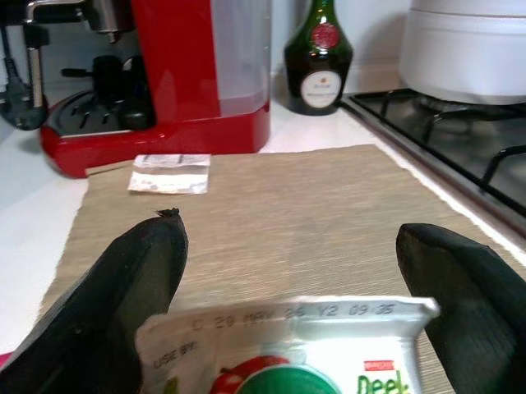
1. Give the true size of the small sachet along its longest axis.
Roughly 7.4 centimeters.
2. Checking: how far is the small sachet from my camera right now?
Roughly 32.5 centimeters.
